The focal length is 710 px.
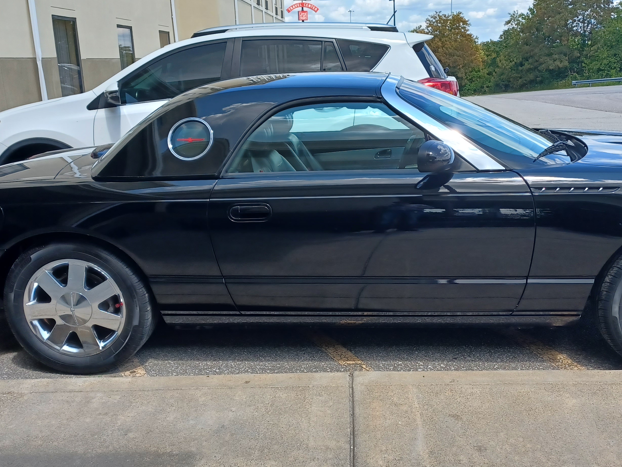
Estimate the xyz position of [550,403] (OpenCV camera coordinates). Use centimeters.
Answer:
(106, 76, 308)

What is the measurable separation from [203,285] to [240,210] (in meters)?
0.46

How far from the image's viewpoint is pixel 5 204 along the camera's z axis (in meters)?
3.74

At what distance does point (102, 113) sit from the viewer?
267 inches

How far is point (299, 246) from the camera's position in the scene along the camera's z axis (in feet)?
11.6

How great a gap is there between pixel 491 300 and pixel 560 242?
0.44 meters

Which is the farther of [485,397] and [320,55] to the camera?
[320,55]

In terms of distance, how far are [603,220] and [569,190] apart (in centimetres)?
22

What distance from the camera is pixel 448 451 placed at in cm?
277

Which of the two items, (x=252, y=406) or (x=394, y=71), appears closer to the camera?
(x=252, y=406)

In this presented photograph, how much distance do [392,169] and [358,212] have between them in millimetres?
292

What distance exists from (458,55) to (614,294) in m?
74.9

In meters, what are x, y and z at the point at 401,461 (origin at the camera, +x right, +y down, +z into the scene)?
(0.35, 0.89, 2.73)

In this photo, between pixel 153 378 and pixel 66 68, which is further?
pixel 66 68

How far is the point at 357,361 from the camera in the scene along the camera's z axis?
3.85 m

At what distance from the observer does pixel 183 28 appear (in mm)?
27177

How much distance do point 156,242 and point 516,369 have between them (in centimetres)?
197

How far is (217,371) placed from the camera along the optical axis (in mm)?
3782

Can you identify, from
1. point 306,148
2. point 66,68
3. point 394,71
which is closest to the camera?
point 306,148

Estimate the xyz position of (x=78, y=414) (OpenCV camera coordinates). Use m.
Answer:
(-1.04, 0.81, 3.21)

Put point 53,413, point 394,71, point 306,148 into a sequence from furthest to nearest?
point 394,71
point 306,148
point 53,413

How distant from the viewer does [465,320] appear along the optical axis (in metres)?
3.59

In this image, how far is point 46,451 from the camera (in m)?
2.94
